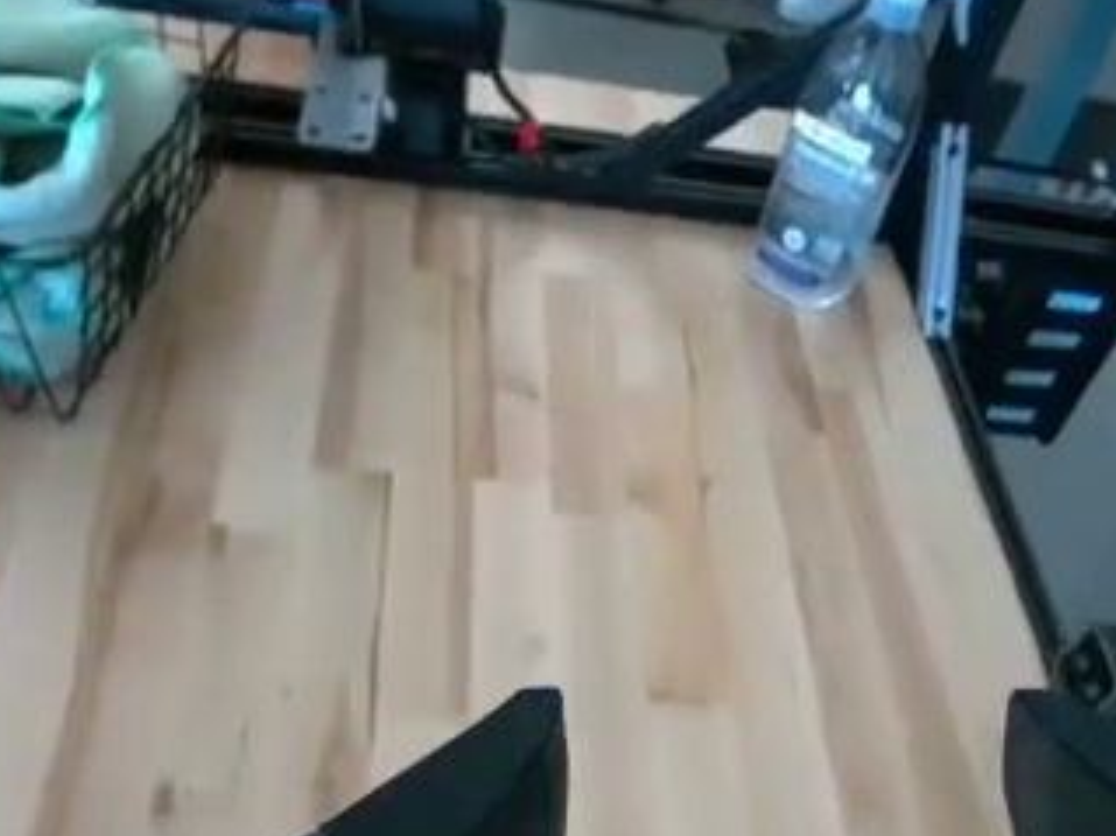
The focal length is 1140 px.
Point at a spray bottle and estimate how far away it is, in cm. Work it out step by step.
Pixel: (855, 124)
Edges: (805, 83), (910, 131)
Apparent size = √((910 - 805)² + (131 - 83)²) = 115 px
Real size ≈ 7.5 cm
Distance = focal length · real size / apparent size = 1140 · 7.5 / 115 = 74.3 cm
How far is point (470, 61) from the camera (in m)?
0.739
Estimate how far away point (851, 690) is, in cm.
59.8
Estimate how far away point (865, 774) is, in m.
0.564
